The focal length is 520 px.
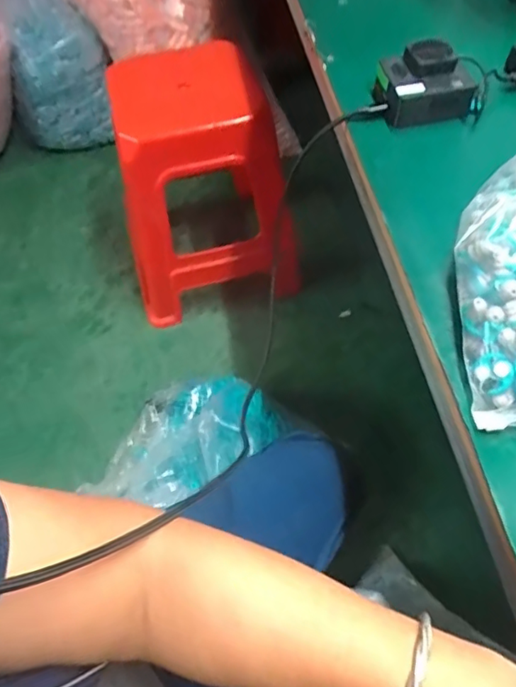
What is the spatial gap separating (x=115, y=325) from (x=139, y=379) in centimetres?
13.8

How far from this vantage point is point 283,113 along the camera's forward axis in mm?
1291

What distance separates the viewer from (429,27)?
0.663 meters

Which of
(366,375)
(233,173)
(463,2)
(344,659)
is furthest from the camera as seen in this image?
(233,173)

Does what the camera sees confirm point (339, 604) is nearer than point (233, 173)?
Yes

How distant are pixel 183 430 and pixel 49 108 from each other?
0.953 m

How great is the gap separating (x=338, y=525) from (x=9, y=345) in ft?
3.577

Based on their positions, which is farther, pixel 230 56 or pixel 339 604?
pixel 230 56

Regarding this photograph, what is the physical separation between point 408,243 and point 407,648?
0.287 metres

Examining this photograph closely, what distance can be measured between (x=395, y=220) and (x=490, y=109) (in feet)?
0.598

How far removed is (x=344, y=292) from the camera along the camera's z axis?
1.282 metres

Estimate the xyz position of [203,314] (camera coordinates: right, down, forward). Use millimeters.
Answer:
(-128, -69, 1233)

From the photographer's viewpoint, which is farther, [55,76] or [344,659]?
[55,76]

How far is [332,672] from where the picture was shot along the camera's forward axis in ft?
0.831

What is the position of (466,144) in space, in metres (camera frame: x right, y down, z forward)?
(0.196, -0.187, 0.491)

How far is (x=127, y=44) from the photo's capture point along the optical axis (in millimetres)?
1182

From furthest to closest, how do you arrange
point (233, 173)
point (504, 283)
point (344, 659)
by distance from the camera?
point (233, 173)
point (504, 283)
point (344, 659)

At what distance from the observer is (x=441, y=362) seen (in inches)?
14.61

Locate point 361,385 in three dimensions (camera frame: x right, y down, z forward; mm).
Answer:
(225, 92, 1146)

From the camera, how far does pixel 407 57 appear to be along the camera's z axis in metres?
0.487

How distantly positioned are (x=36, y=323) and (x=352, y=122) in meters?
1.034

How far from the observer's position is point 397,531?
1051mm

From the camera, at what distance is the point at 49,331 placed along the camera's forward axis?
127.7cm
